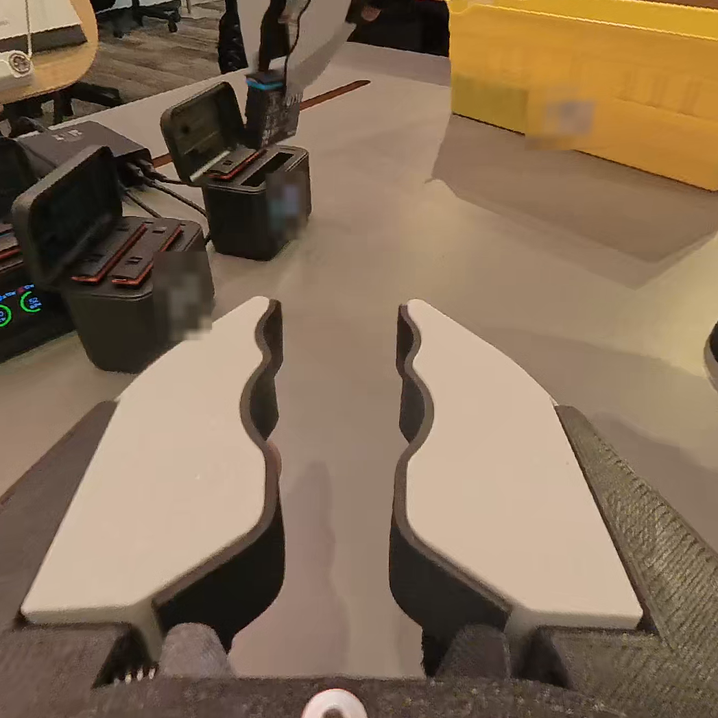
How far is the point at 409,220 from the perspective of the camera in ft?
1.315

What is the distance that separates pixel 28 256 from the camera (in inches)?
9.24

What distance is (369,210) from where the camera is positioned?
0.412 meters

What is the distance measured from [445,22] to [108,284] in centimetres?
85.6

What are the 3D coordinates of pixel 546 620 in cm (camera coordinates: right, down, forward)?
(2.1, 2.9, 6.4)

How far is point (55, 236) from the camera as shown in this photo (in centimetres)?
25.0

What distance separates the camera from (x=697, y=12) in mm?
461

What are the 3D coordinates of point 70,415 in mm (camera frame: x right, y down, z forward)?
(-137, 26, 256)

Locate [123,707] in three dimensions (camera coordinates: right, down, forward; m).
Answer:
(-0.021, 0.031, 0.050)

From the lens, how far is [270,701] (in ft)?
0.168

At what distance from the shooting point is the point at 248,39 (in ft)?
0.984

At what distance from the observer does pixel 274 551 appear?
75 mm

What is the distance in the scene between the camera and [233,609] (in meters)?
0.072

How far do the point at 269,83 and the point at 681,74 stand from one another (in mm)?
305
